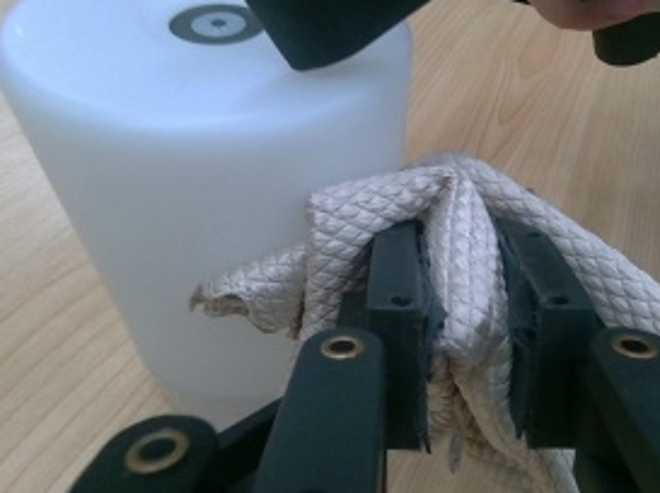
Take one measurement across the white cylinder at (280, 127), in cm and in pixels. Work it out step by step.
True size ≈ 8.1 cm
Opposite edges: (79, 233), (409, 61)
Apparent size = √((409 - 79)² + (233 - 61)²) = 372 px
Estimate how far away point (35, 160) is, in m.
0.25
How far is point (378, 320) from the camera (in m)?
0.07
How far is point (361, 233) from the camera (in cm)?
9.2
